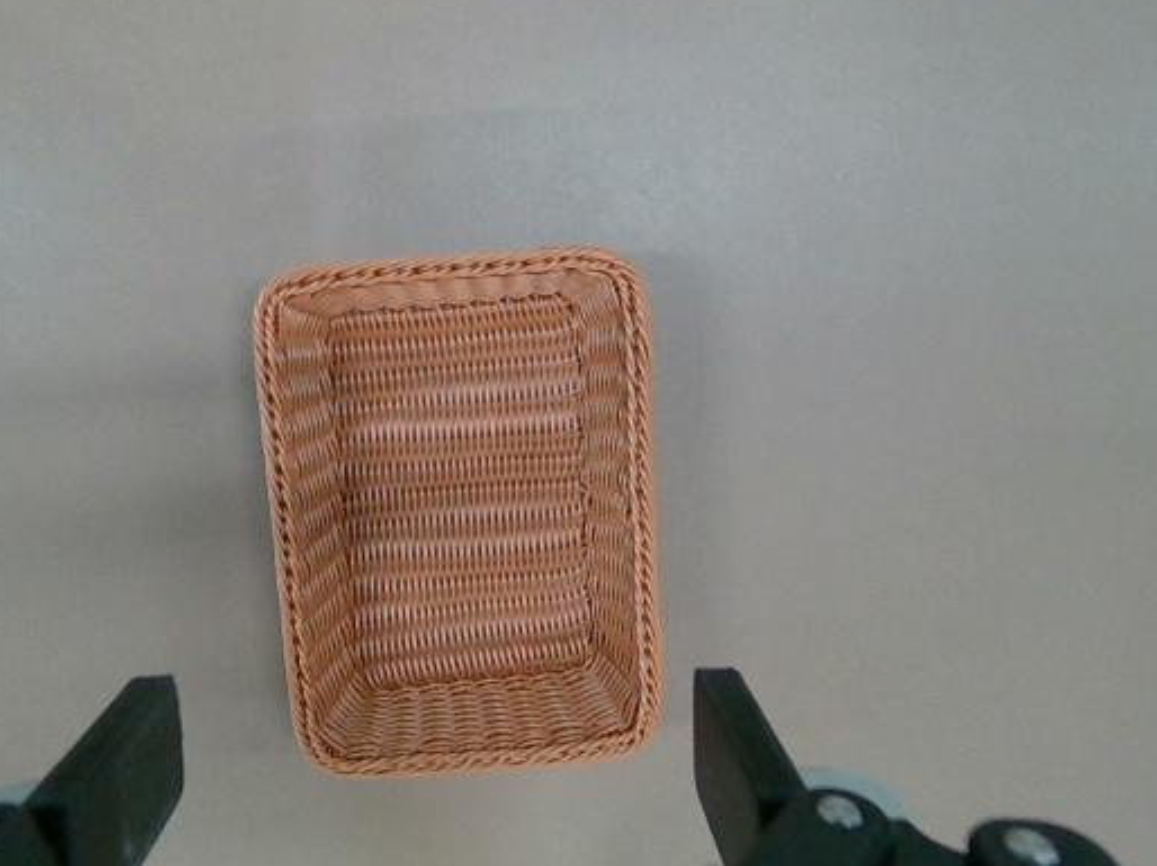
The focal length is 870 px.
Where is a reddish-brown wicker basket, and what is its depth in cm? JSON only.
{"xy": [455, 529], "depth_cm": 61.6}
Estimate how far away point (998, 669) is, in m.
0.639
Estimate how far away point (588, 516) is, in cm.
61.1
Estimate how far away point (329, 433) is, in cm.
60.1
